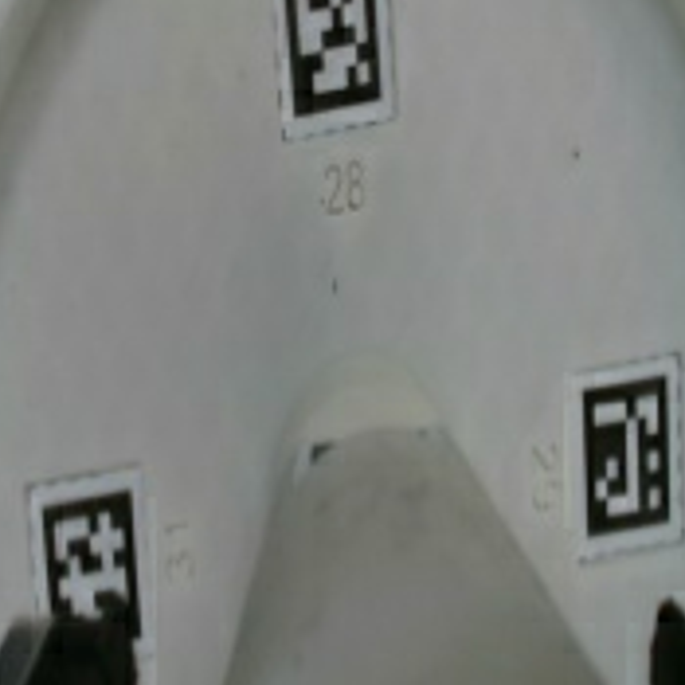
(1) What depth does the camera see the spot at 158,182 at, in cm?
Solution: around 13.7 centimetres
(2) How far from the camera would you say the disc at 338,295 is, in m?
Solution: around 0.141 metres
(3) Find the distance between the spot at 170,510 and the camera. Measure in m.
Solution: around 0.142 metres
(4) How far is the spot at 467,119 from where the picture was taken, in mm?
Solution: around 139 millimetres
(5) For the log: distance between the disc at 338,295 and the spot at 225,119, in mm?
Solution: around 33 millimetres
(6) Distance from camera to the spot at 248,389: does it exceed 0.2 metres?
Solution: no
